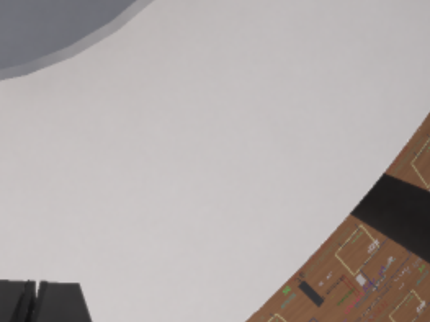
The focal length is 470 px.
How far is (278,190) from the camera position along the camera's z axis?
0.604 feet

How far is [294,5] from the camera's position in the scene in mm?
172

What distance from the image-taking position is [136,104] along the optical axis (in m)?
0.164

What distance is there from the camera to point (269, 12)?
17.0 cm

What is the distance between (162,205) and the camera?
174 mm

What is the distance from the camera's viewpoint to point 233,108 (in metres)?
0.173

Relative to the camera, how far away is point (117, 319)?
0.178 m

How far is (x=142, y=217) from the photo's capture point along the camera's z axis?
17.3 cm
